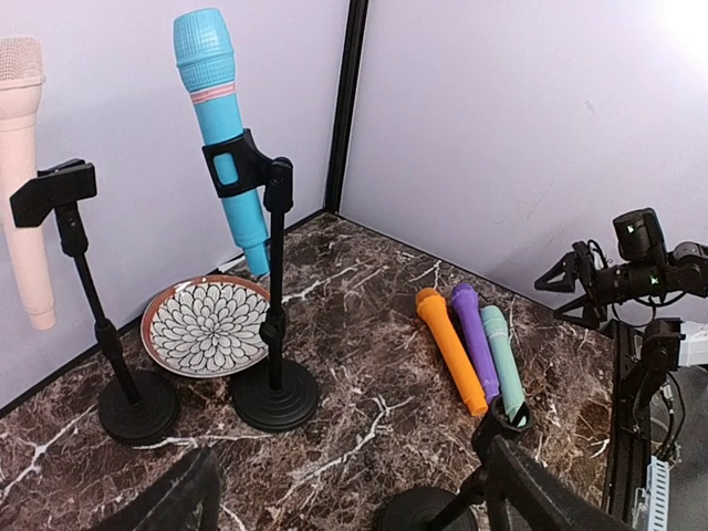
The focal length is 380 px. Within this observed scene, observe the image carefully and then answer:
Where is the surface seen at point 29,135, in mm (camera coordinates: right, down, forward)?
(-215, -90, 185)

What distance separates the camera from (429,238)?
86.2 cm

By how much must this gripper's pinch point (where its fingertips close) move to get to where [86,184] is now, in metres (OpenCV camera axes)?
(-0.204, -0.119, 0.152)

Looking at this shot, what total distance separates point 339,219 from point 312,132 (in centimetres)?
20.9

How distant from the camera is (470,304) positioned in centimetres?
60.6

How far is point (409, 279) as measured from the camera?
71.3 cm

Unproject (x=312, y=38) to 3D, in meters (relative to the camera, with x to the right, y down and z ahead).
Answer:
(-0.062, -0.442, 0.640)

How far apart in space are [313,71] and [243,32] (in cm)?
21.1

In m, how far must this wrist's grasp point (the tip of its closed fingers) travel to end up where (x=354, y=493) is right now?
0.34

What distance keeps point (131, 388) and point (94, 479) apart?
0.397ft

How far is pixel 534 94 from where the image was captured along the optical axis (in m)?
0.60

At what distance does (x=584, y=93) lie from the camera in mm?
542

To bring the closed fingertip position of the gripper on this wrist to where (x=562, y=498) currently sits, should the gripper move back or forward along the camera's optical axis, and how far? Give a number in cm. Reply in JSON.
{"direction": "back", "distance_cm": 3.4}

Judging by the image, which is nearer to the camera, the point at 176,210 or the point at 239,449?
the point at 239,449

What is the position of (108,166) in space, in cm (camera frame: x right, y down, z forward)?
(-30.4, -13.0, 41.4)

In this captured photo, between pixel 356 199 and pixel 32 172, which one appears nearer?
pixel 32 172

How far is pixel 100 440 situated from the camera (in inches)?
14.15

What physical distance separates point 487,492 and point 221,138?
0.28 m

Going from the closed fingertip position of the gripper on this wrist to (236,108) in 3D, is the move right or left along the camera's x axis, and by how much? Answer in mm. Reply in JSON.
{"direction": "left", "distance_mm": 86}

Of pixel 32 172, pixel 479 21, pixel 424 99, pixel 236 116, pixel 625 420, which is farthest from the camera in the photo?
pixel 424 99

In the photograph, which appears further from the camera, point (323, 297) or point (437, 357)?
point (323, 297)

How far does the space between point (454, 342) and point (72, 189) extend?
50.9 centimetres

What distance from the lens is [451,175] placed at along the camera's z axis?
767mm

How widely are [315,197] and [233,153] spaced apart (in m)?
0.63

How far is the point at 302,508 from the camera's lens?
0.35m

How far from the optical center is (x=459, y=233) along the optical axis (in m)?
0.81

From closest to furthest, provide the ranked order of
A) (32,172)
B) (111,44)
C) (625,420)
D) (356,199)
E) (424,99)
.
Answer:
(32,172) → (111,44) → (625,420) → (424,99) → (356,199)
